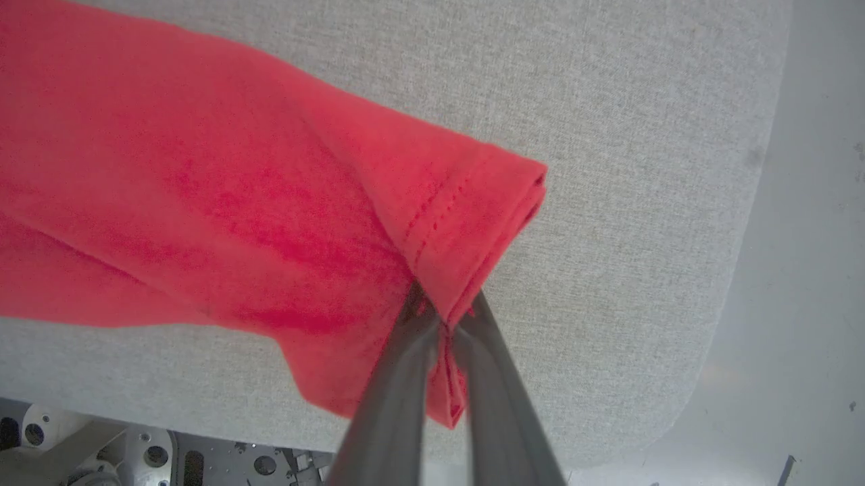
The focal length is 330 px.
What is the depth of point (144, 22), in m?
0.12
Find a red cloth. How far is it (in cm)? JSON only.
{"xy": [232, 200], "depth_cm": 13.1}
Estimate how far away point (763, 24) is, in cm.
16.7
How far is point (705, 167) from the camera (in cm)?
17.8
